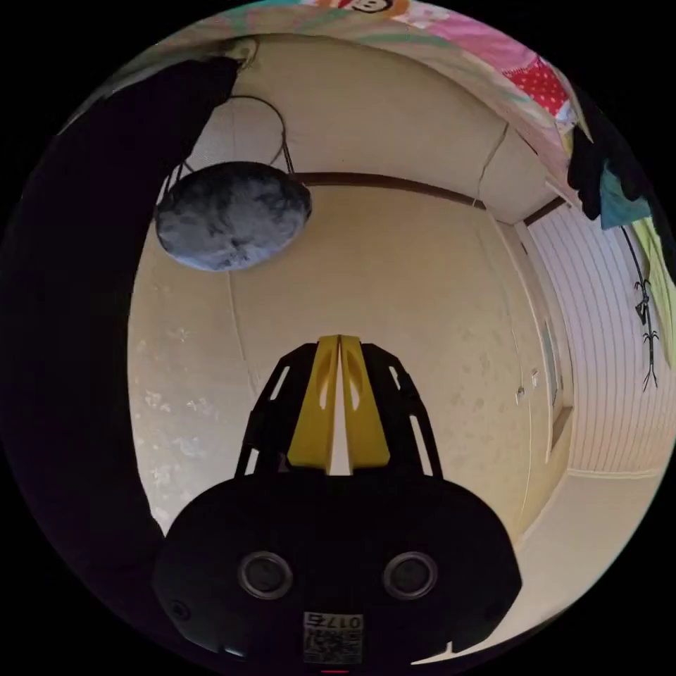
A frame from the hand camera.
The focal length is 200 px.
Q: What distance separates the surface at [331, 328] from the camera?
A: About 313 mm
